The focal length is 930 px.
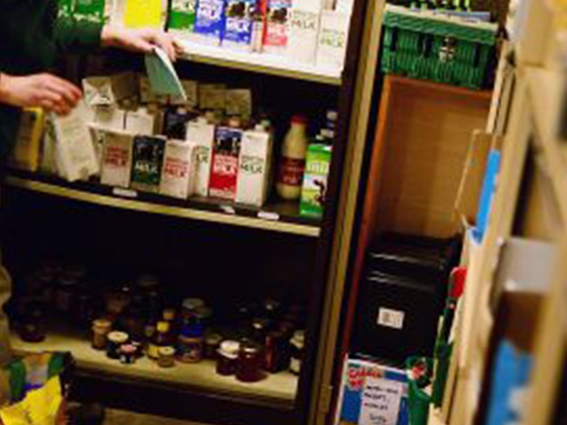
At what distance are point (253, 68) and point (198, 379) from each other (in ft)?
3.84

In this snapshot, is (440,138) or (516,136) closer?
(516,136)

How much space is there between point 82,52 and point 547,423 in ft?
8.89

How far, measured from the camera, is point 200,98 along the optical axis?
11.3 feet

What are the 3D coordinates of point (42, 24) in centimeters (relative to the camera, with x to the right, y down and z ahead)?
(-73, -58, 303)

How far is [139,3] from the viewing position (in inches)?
127

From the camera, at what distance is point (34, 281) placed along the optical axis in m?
3.71

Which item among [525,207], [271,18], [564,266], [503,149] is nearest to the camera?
[564,266]

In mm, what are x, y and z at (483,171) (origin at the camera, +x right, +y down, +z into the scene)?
(716, -148, 3283)

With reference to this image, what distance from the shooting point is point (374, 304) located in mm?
3326

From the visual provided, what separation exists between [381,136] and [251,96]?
56 cm

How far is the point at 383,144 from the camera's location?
328cm

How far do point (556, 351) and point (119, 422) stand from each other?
9.61 feet

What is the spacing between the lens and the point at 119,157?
132 inches

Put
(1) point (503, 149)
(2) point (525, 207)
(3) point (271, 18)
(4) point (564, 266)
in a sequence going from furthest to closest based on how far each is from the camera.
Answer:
(3) point (271, 18)
(1) point (503, 149)
(2) point (525, 207)
(4) point (564, 266)

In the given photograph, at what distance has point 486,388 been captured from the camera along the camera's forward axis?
1117mm

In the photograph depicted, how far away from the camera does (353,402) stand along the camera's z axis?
3.43m

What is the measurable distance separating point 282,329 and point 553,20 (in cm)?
249

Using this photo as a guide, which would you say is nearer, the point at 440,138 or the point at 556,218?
the point at 556,218

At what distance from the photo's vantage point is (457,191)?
3521 mm

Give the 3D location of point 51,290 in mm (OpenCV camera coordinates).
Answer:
(-867, 294, 3739)

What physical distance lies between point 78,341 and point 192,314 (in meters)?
0.43
